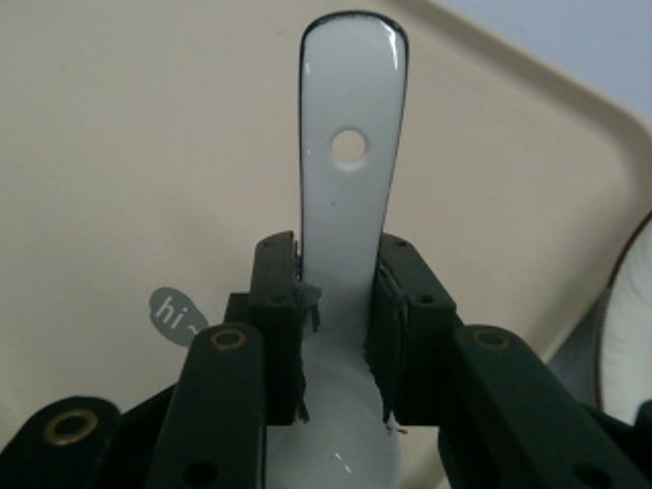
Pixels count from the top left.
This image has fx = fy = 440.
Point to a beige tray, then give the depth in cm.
(66, 153), 20.9 centimetres
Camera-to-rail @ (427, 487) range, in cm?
I don't see the rail anywhere in the frame.
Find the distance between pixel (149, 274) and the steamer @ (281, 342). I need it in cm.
The camera can't see the steamer from here.
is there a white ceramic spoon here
Yes
